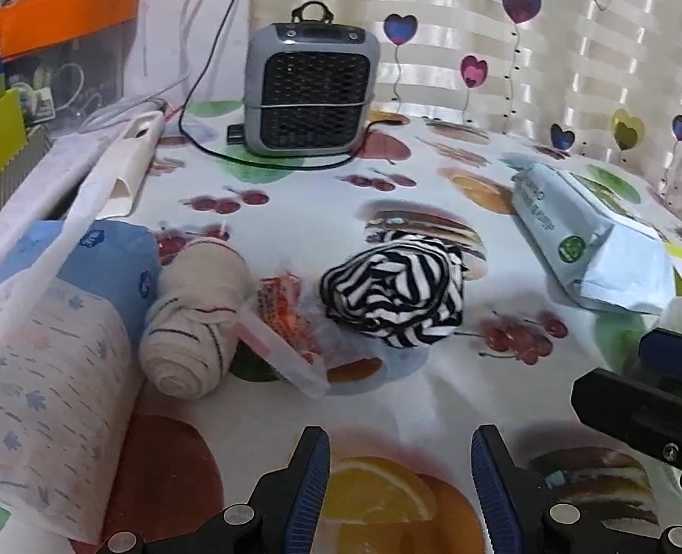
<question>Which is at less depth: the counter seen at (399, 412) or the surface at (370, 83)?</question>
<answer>counter seen at (399, 412)</answer>
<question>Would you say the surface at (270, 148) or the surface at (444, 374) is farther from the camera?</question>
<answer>surface at (270, 148)</answer>
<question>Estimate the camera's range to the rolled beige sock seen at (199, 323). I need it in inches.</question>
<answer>6.7</answer>
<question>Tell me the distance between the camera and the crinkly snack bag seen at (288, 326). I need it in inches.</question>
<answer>7.5</answer>
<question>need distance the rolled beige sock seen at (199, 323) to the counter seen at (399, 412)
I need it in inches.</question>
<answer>4.1</answer>
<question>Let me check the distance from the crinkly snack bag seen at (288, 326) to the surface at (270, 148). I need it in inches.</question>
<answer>9.3</answer>
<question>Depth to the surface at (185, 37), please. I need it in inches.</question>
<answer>20.6</answer>
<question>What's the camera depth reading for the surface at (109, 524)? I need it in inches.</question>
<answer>5.2</answer>
